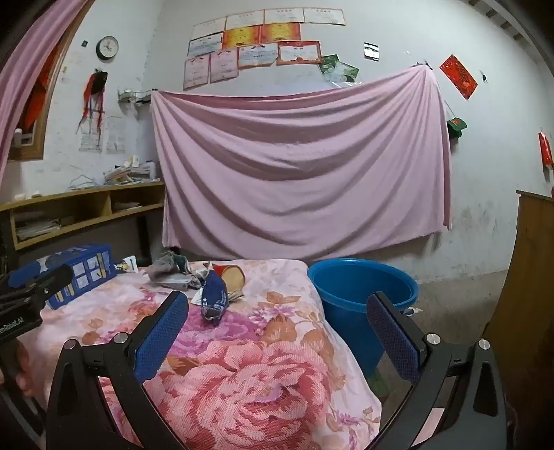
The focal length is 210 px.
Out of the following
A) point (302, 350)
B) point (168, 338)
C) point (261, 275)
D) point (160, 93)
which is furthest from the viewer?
point (160, 93)

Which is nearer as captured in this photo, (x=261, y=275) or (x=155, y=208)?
(x=261, y=275)

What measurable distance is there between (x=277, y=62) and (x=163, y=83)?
33.18 inches

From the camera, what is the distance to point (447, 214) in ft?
3.185

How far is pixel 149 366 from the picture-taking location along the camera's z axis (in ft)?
0.194

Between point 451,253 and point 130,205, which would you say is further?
point 451,253

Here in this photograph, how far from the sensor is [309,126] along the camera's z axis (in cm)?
105.2

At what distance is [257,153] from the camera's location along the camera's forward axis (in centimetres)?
111.4

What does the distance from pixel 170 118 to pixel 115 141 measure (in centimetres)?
43.0

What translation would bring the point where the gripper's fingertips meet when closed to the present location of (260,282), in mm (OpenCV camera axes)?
(-28, 63, 268)

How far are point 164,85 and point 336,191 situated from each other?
1422 mm

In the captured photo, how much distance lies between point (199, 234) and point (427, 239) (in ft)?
4.717

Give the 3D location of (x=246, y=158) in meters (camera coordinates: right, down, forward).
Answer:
(-0.157, -0.394, 1.119)

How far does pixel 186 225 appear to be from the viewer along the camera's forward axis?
1.188 m

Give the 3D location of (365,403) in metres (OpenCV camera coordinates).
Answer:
(0.094, 0.179, 0.151)

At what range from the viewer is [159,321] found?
7.5 cm

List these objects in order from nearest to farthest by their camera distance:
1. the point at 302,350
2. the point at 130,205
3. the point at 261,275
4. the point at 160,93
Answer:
1. the point at 302,350
2. the point at 261,275
3. the point at 130,205
4. the point at 160,93

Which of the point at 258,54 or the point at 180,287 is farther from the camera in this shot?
the point at 258,54

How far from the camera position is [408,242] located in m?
1.158

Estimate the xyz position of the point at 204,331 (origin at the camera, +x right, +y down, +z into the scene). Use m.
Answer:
(-0.085, 0.121, 0.227)

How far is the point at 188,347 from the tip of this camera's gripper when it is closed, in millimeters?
145

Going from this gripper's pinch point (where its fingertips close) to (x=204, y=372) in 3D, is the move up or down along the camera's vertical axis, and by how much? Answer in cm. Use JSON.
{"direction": "down", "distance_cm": 9.7}

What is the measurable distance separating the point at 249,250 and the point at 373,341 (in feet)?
2.963

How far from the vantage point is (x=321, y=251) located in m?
1.140

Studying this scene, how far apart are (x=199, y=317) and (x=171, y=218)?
1.111 m

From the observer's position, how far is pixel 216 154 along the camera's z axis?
1140 millimetres

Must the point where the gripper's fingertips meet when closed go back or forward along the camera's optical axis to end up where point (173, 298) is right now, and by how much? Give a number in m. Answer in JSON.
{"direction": "back", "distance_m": 0.037}
